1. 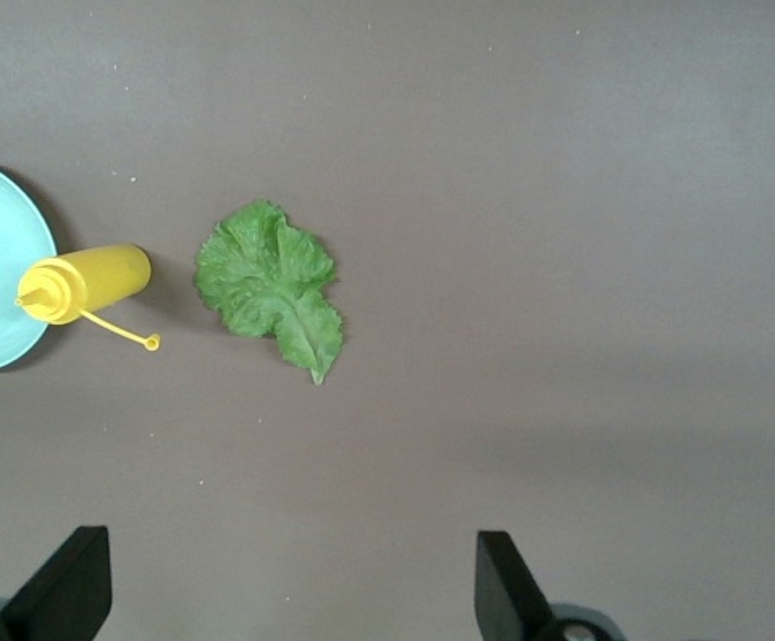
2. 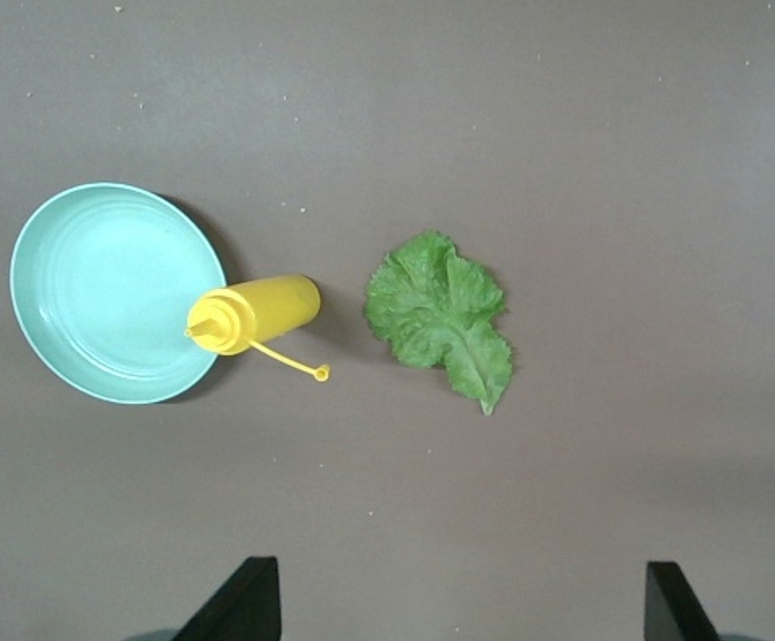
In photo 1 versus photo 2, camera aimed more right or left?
right
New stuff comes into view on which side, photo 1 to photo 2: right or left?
left
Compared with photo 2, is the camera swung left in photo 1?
no
